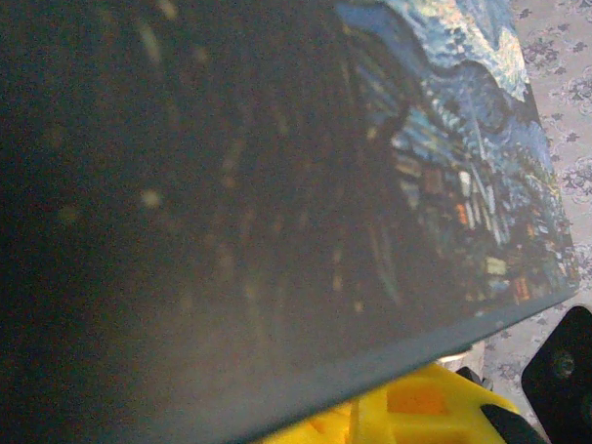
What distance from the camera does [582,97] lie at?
49.2 centimetres

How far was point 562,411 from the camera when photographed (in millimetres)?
125

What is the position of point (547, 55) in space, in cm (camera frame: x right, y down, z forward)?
(34.4, -22.8, 51.2)

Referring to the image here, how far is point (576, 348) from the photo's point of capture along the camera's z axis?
0.409 ft

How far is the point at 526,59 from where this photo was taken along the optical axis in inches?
20.90

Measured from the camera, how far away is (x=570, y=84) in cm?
49.9

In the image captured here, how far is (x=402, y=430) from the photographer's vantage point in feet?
0.19

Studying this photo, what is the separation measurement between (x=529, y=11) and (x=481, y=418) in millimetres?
637

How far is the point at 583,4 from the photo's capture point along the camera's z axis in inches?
19.03

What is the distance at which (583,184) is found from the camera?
49.9 centimetres

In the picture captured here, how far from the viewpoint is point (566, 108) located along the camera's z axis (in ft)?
1.65

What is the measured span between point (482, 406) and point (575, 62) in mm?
599

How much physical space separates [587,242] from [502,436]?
574 mm

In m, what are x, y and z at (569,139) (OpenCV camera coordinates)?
(0.368, -0.112, 0.505)

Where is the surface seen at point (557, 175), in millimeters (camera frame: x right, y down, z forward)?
(359, -65, 517)
